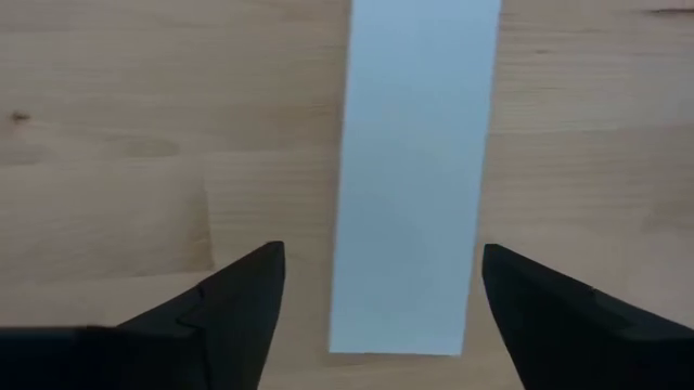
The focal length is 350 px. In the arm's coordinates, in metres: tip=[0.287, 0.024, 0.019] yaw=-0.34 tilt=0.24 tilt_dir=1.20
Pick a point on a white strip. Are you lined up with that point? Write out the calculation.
White strip: pixel (423, 43)
Going straight down, the gripper lands at: (376, 240)
Gap right in the image ~ 0.015 m
Gap up in the image ~ 0.068 m
Image right, in the arm's axes = (cos(yaw), sin(yaw)) = (cos(-0.34), sin(-0.34)) = (0.943, -0.333)
Image up, in the arm's axes = (-sin(yaw), cos(yaw)) = (0.333, 0.943)
Move = gap right * image right + gap up * image up = 0.015 * (0.943, -0.333) + 0.068 * (0.333, 0.943) = (0.037, 0.059) m
Goal = tip + move = (0.287, 0.024) + (0.037, 0.059) = (0.324, 0.083) m
Distance to move = sqrt(0.037**2 + 0.059**2) = 0.070 m
Lined up (within 0.02 m)? 0.070 >= 0.02, so no
